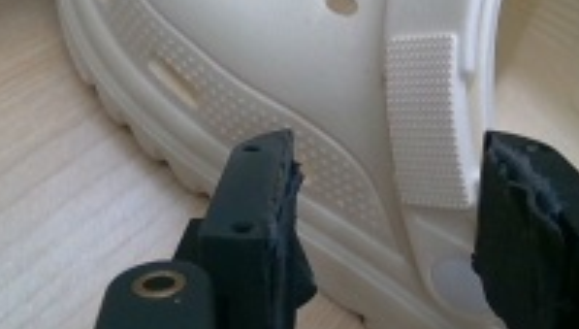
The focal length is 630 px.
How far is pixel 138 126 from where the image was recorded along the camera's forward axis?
0.185m

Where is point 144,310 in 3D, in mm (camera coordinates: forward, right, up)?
(69, -16, -16)

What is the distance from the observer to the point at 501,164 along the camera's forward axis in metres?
0.096

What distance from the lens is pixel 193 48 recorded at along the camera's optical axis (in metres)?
0.160

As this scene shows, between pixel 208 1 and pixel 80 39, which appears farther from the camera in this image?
pixel 80 39

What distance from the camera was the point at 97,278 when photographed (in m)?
0.179

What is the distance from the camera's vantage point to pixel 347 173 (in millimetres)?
153

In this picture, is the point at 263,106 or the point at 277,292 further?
the point at 263,106

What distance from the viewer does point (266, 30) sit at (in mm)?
152

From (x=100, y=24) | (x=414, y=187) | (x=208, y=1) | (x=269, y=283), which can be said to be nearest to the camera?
(x=269, y=283)

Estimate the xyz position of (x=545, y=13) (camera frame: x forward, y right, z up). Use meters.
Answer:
(0.178, 0.074, 0.044)

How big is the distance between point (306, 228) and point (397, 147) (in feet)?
0.147

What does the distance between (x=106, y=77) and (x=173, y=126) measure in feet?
0.085

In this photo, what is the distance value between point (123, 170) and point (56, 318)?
1.84 inches

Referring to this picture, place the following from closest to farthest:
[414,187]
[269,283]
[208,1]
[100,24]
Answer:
[269,283], [414,187], [208,1], [100,24]

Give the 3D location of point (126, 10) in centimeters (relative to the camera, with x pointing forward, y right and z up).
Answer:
(17.0, -4.3, 4.1)

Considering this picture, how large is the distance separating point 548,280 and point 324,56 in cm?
8.2

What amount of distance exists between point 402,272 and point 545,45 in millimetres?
83

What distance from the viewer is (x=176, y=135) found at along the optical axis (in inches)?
7.04

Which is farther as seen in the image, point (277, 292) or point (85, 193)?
point (85, 193)

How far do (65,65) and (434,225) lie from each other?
0.421 feet

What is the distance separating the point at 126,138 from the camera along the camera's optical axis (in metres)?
0.198

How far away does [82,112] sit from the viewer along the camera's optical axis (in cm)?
19.7
